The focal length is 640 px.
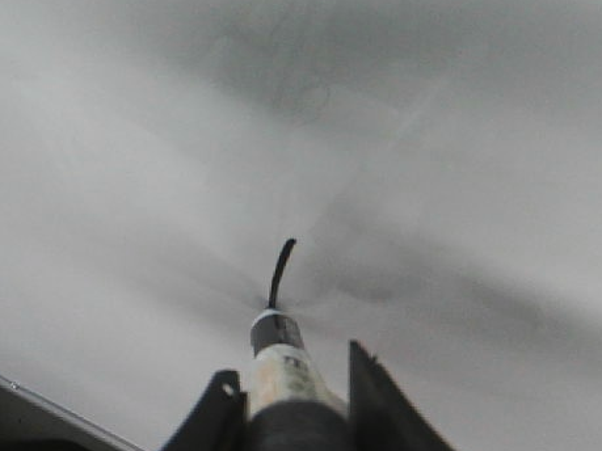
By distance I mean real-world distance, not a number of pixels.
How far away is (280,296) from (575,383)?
9.2cm

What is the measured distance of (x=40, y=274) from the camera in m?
0.273

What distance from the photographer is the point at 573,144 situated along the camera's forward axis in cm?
13.3

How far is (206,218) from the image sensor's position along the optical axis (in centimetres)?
19.9

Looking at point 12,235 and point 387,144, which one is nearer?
point 387,144

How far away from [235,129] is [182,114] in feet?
0.051

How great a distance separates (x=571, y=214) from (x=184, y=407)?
0.744ft

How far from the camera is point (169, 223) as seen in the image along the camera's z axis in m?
0.208

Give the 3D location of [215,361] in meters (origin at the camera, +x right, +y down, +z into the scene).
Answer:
(-0.035, 0.056, 0.264)

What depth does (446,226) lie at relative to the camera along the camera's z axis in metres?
0.162

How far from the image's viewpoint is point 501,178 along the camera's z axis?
14.5 centimetres

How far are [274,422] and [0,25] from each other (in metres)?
0.141

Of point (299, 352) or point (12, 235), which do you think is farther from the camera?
point (12, 235)

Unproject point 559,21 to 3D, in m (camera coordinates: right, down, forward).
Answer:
(0.046, -0.036, 0.118)

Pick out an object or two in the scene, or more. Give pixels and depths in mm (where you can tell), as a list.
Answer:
- marker (278, 341)
- whiteboard (504, 138): 138 mm
- stroke (280, 269): 204 mm

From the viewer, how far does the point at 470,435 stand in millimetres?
224

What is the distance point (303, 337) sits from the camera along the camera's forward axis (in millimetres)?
224
